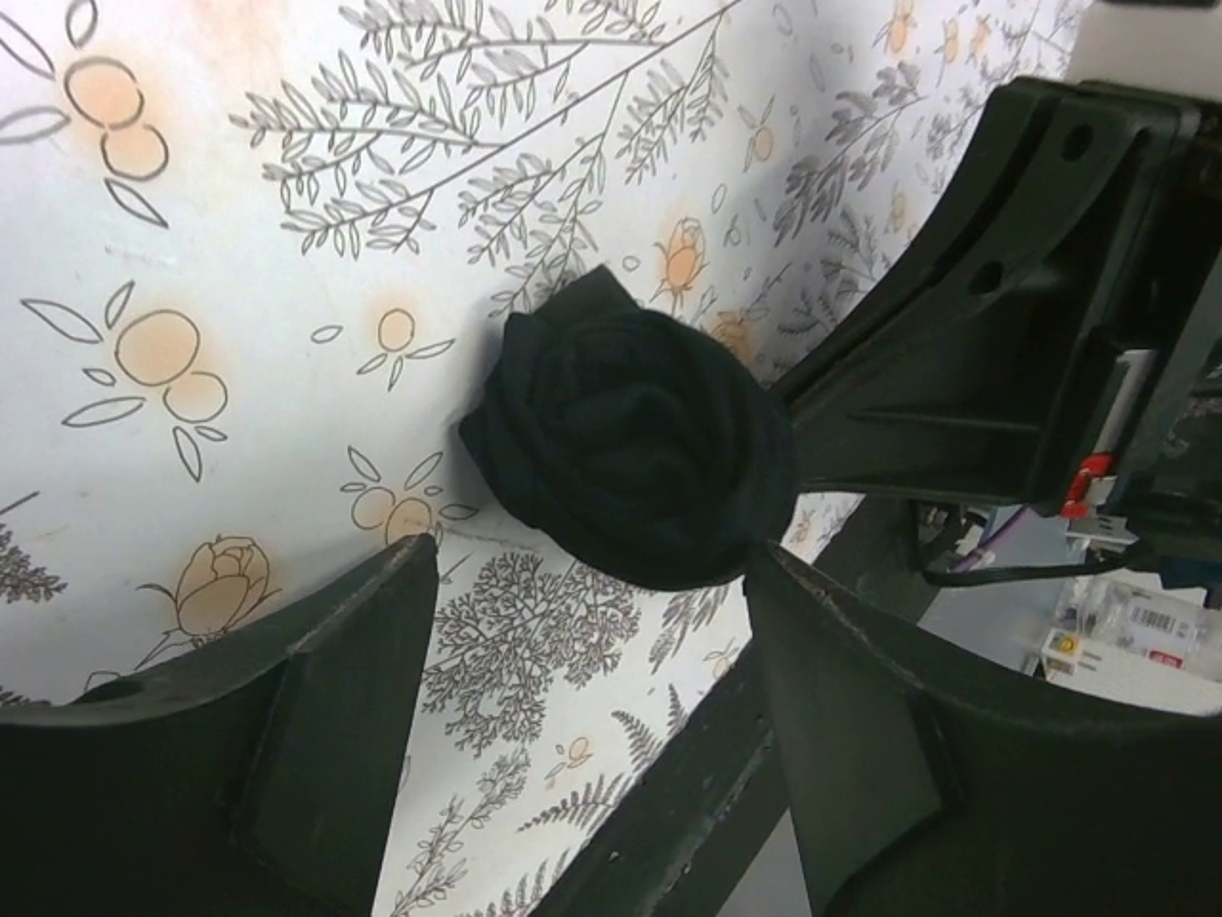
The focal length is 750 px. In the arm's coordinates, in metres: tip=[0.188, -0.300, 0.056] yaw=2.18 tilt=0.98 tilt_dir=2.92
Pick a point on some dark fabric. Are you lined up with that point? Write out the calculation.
Dark fabric: at (621, 434)
Spot straight below the gripper: (521, 530)
Offset right in the picture ≈ 0.015 m
Offset up in the picture ≈ 0.021 m
Picture right, in the arm's axes = (cos(yaw), sin(yaw)) = (cos(2.18), sin(2.18)) = (-0.572, 0.820)
Picture up, in the arm's axes = (-sin(yaw), cos(yaw)) = (-0.820, -0.572)
Move = offset right × picture right + offset up × picture up = 0.015 × (-0.572, 0.820) + 0.021 × (-0.820, -0.572) = (-0.026, 0.000) m
Goal = tip + move = (0.188, -0.300) + (-0.026, 0.000) = (0.162, -0.300) m
Length of the move = √((-0.026)² + 0.000²) = 0.026 m
Lined up (within 0.02 m)? 0.026 ≥ 0.02, so no
